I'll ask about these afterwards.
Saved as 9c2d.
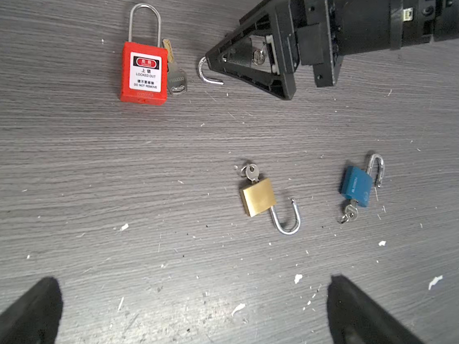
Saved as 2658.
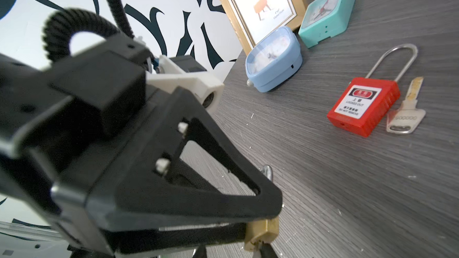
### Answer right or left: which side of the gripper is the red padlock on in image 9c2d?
left

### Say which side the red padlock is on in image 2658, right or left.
right

